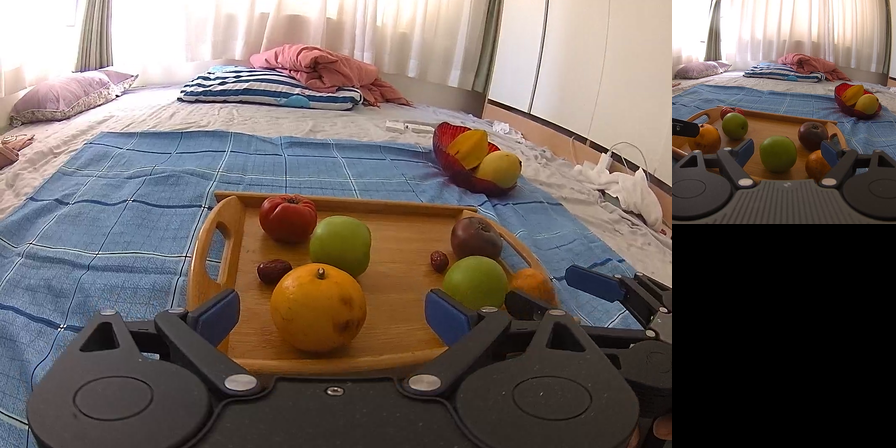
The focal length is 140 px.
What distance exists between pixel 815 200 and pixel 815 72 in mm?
1205

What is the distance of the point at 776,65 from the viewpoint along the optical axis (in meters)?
1.277

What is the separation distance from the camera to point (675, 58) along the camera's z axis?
1063 millimetres

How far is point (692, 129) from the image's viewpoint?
0.158 metres

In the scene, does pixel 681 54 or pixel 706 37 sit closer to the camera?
pixel 681 54

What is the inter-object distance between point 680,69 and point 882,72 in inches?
94.67

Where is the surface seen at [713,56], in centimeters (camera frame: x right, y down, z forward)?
(-88.4, -68.3, 154.5)

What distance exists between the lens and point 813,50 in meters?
1.588

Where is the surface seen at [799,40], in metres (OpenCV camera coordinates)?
(0.185, -0.848, 1.552)

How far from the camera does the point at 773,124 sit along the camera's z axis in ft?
1.244

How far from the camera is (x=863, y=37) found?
54.90 inches

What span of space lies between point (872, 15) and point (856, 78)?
907 millimetres

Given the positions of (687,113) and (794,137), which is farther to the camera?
(687,113)

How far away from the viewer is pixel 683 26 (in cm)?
107.2

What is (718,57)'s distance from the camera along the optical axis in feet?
5.246

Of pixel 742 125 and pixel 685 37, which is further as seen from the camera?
pixel 685 37

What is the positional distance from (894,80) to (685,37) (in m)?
2.391

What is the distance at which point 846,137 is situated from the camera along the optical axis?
1.071ft

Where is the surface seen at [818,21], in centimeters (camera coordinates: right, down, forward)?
(40.7, -108.0, 142.0)

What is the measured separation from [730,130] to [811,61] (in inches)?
39.85

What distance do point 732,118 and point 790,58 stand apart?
1.040 m

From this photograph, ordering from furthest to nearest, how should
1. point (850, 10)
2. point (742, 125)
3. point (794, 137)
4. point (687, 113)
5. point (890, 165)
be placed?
point (850, 10)
point (687, 113)
point (794, 137)
point (742, 125)
point (890, 165)

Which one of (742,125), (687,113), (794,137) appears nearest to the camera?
(742,125)
